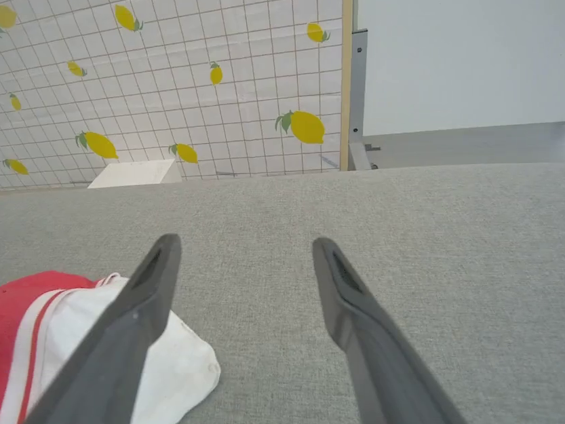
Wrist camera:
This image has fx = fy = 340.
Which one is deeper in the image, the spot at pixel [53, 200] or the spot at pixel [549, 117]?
spot at pixel [549, 117]
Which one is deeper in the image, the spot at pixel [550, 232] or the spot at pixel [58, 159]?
spot at pixel [58, 159]
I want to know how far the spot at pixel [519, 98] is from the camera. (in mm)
981
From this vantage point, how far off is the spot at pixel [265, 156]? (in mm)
920
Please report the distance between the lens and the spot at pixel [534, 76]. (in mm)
943
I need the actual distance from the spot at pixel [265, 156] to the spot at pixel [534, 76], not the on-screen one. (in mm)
724
